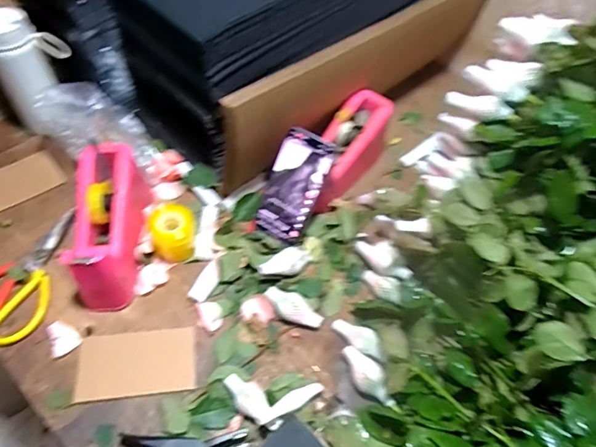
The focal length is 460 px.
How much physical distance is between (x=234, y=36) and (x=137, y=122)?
0.990ft

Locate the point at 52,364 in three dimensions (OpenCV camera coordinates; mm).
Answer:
(-303, 173, 564)

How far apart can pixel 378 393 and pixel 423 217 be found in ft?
0.80

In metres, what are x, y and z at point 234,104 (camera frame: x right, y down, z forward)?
(-0.077, -0.143, 0.552)

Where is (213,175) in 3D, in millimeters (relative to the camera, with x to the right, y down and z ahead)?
(-131, -75, 717)

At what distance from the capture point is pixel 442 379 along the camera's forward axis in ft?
1.84

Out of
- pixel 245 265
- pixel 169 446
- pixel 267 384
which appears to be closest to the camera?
pixel 169 446

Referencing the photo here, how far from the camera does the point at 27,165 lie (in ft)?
2.38

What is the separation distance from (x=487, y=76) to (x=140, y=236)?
539 mm

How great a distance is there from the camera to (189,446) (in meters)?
0.51

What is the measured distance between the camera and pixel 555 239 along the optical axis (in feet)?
2.08

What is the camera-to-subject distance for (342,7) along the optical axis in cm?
71.1

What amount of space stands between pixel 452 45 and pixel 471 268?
1.802 ft

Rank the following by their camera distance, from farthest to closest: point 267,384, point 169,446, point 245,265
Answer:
point 245,265
point 267,384
point 169,446

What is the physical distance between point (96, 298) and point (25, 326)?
3.56 inches

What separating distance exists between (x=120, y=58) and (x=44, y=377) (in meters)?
0.48

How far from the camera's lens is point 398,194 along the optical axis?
671 mm

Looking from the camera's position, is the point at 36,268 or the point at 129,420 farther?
the point at 36,268

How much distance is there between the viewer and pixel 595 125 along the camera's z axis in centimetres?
55.5

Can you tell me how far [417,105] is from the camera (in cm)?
88.8

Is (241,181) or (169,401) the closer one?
(169,401)

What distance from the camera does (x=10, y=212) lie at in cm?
68.2
